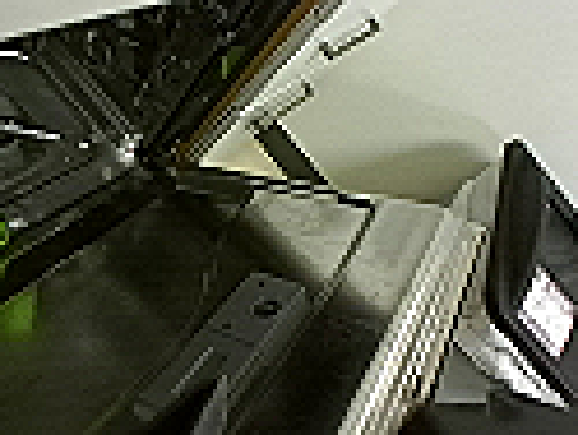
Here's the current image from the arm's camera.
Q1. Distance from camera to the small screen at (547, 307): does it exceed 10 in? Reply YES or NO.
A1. YES.

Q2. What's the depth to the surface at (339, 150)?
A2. About 142.8 cm.

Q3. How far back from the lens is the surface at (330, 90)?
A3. About 133.6 cm.

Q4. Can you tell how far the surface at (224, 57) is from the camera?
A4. About 74.6 cm.

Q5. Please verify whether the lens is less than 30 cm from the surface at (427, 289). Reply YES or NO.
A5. NO.

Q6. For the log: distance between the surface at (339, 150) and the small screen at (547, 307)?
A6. About 87.3 cm.

